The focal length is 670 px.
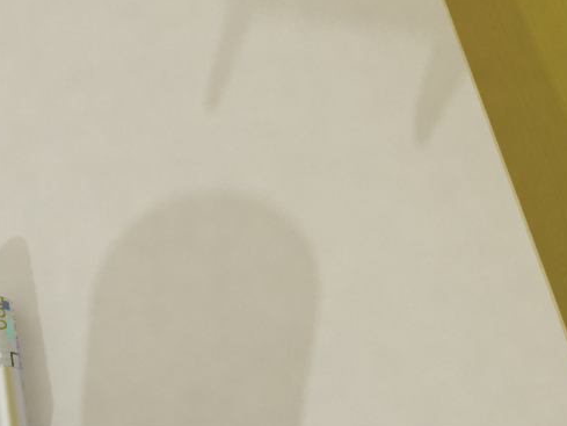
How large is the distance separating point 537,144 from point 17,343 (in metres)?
0.528

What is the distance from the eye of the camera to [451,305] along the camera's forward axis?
0.270 m

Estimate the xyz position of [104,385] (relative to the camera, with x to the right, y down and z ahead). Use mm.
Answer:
(-73, 71, 274)

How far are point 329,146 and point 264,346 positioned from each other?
0.320 ft

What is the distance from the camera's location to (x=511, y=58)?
0.674m

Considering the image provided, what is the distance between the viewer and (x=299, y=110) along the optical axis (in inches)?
12.74

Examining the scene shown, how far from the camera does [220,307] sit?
0.283 metres

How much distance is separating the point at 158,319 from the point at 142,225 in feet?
0.153

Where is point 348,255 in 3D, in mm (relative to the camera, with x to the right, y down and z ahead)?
(27, 18, 286)

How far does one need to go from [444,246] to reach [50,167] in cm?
19.1

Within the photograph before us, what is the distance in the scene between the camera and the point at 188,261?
295mm

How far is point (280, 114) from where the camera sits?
32.4 centimetres

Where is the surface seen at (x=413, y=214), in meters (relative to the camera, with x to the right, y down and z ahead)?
(0.056, 0.000, 0.291)

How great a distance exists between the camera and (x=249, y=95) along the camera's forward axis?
332 millimetres

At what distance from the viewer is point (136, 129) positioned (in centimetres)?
33.2

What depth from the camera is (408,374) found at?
0.854 feet

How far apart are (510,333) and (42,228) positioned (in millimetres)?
211
